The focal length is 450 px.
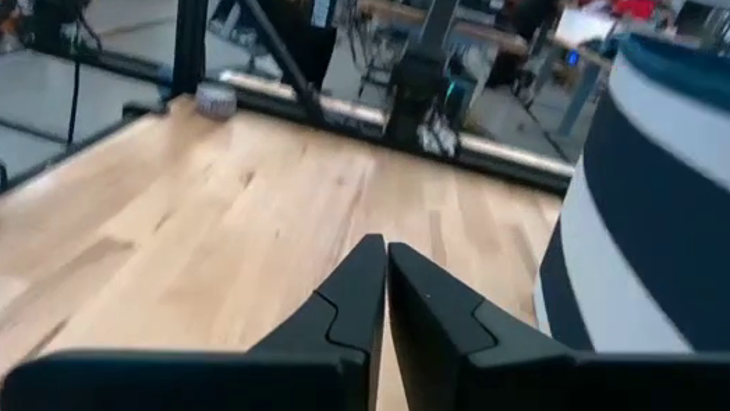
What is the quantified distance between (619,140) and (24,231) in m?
0.452

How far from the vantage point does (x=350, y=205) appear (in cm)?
53.7

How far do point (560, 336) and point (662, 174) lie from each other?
170 mm

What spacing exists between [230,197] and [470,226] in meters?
0.288

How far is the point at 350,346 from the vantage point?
61mm

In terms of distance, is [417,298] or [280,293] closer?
[417,298]

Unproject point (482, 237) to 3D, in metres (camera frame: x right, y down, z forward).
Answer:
(0.138, 0.038, 0.546)

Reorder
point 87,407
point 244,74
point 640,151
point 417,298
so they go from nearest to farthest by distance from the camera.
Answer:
1. point 87,407
2. point 417,298
3. point 640,151
4. point 244,74

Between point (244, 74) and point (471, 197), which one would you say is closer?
point (471, 197)

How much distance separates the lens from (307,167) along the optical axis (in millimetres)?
602

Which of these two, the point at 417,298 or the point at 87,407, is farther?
the point at 417,298

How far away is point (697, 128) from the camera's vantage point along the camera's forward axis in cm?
21.2

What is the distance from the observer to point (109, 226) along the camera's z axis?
39.4 cm

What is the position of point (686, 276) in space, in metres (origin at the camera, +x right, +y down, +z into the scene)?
(0.145, 0.032, 0.214)

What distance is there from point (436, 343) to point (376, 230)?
0.428 meters

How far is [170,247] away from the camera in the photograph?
391 millimetres

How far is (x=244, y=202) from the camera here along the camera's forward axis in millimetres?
486

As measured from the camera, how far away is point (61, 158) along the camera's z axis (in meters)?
0.473

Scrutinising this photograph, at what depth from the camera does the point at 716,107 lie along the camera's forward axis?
0.201 m

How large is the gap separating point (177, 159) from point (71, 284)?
0.239 meters

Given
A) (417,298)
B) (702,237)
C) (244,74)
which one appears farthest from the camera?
(244,74)

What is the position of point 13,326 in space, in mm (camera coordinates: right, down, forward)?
(-231, 80, 282)

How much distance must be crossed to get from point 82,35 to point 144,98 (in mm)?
204
